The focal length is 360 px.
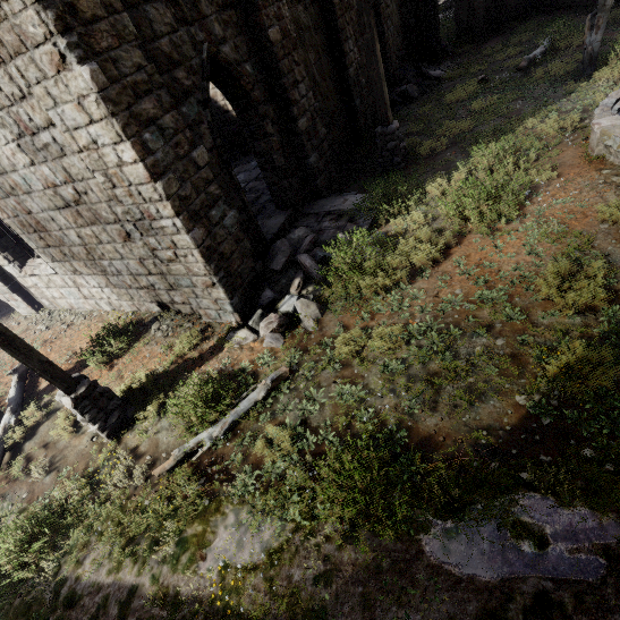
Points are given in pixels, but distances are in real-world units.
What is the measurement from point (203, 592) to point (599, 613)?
13.6ft

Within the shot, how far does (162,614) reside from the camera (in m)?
4.41

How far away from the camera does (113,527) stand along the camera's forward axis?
5.56 m

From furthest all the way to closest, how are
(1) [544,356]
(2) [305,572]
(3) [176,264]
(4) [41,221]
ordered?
(4) [41,221] → (3) [176,264] → (1) [544,356] → (2) [305,572]

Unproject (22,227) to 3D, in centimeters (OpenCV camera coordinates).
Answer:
(-736, -211, 932)

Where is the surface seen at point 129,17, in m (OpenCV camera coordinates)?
(-2.86, -4.64, 5.83)

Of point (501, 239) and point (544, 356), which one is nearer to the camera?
point (544, 356)

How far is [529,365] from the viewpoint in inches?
196

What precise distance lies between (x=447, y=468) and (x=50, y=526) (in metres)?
6.24

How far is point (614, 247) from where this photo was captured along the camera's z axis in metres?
5.82

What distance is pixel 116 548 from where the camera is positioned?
529 cm

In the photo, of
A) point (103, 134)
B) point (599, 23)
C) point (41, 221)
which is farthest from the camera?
point (599, 23)

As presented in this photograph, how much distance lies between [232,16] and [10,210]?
6.91m

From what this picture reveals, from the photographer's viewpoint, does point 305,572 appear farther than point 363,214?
No

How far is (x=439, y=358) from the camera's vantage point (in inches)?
215

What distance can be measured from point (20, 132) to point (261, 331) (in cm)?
567

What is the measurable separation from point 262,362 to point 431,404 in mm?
3162

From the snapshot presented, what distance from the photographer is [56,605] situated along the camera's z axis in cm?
503

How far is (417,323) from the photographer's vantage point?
6.20 meters

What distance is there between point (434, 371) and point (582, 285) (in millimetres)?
2509

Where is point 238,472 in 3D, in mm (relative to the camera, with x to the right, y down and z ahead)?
(-1080, 2463, 5478)

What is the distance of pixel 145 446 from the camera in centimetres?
655
